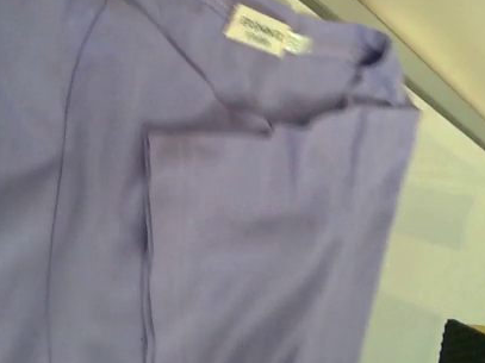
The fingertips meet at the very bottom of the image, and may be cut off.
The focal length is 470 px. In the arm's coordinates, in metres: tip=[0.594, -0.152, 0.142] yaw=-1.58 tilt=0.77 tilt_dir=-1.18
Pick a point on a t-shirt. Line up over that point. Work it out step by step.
T-shirt: at (63, 225)
Where the gripper would land: (15, 232)
Gap right in the picture: about 0.019 m
Gap up in the picture: about -0.001 m
Picture right, in the arm's axes = (cos(yaw), sin(yaw)) = (cos(-1.58), sin(-1.58)) = (-0.009, -1.000)
Picture up, in the arm's axes = (-sin(yaw), cos(yaw)) = (1.000, -0.009)
Move = gap right * picture right + gap up * picture up = 0.019 * (-0.009, -1.000) + (-0.001) * (1.000, -0.009) = (-0.001, -0.019) m
Goal = tip + move = (0.594, -0.152) + (-0.001, -0.019) = (0.593, -0.171) m
Length of the move = sqrt((-0.001)^2 + (-0.019)^2) = 0.019 m
Lined up to begin with (within 0.02 m)? 0.019 < 0.02, so yes
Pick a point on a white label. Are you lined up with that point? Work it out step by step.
White label: at (267, 32)
Where the gripper would land: (15, 232)
Gap right in the picture: about 0.134 m
Gap up in the picture: about 0.082 m
Picture right, in the arm's axes = (cos(yaw), sin(yaw)) = (cos(-1.58), sin(-1.58)) = (-0.009, -1.000)
Picture up, in the arm's axes = (-sin(yaw), cos(yaw)) = (1.000, -0.009)
Move = gap right * picture right + gap up * picture up = 0.134 * (-0.009, -1.000) + 0.082 * (1.000, -0.009) = (0.081, -0.135) m
Goal = tip + move = (0.594, -0.152) + (0.081, -0.135) = (0.675, -0.287) m
Length of the move = sqrt(0.081^2 + (-0.135)^2) = 0.157 m
Lined up (within 0.02 m)? 0.157 >= 0.02, so no
